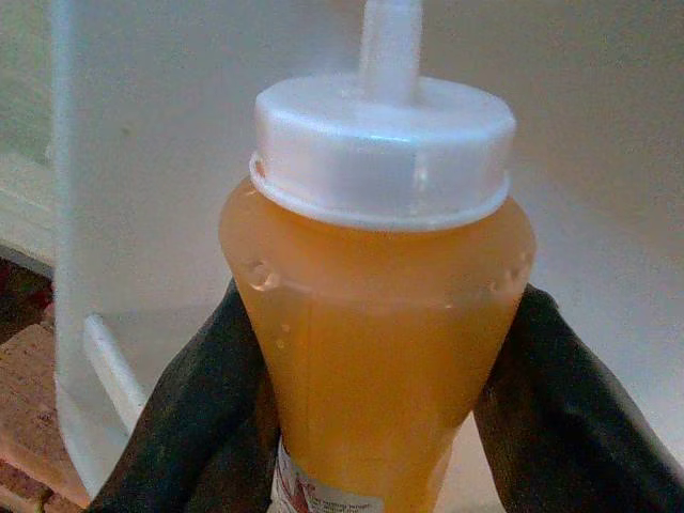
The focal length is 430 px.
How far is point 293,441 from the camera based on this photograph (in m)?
0.069

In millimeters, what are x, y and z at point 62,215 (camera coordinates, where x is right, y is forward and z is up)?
(-87, 134, 12)

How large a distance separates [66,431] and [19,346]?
199 mm

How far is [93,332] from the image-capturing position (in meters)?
0.167

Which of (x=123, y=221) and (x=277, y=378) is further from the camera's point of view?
(x=123, y=221)

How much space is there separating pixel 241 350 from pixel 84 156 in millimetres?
95

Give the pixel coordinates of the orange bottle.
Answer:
(379, 321)

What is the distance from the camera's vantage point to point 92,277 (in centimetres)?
15.6

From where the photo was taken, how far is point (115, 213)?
0.465 ft

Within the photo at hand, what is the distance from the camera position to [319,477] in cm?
7.1

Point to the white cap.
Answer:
(382, 150)

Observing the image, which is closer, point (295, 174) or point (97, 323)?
point (295, 174)

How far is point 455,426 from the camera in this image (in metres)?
0.070

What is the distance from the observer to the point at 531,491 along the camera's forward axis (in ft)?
0.208

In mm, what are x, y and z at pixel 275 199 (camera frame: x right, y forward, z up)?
(-9, 59, 7)

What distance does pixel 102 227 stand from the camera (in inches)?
5.62

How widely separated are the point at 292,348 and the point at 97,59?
0.308ft

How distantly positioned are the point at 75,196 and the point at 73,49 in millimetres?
45
